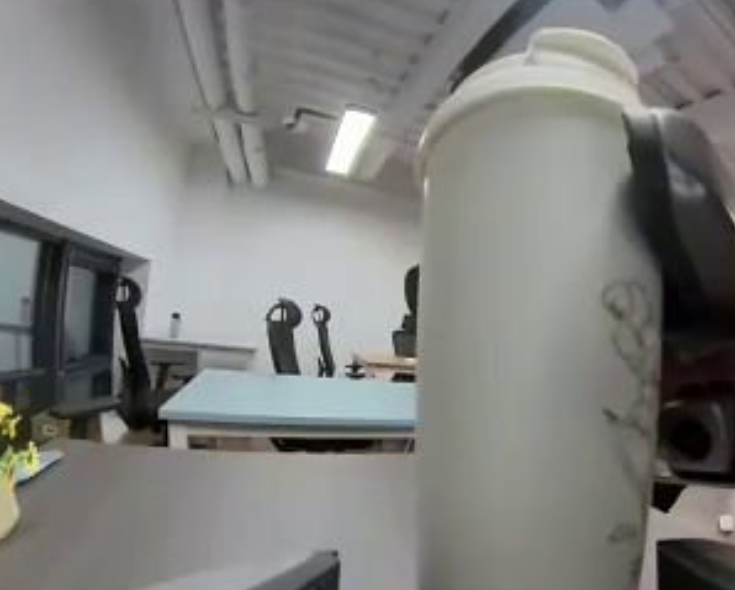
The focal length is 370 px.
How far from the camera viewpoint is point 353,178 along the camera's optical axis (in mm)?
4308

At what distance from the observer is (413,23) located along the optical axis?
2172mm

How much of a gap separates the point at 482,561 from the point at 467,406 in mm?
46

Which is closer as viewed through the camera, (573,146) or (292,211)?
(573,146)

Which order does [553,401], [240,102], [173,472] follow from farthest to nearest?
[240,102], [173,472], [553,401]

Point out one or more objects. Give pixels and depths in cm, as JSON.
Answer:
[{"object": "bottle", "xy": [526, 388], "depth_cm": 8.9}]

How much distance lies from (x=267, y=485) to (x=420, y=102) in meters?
2.622

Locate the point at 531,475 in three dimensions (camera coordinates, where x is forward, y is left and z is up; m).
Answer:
(0.083, -0.041, -0.047)

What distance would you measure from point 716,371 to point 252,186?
171.57 inches

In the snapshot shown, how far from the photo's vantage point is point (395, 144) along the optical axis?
131.56 inches

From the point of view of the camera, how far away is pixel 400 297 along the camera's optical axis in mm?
4316

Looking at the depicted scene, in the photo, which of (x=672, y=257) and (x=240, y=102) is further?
(x=240, y=102)

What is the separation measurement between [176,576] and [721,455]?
50.6 centimetres

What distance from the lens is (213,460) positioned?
705mm

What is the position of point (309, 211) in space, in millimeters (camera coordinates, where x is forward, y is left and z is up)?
(4190, 635, 901)

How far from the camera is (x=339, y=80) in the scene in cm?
296.1

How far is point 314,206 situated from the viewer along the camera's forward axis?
4.202 metres

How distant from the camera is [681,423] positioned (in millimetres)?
112
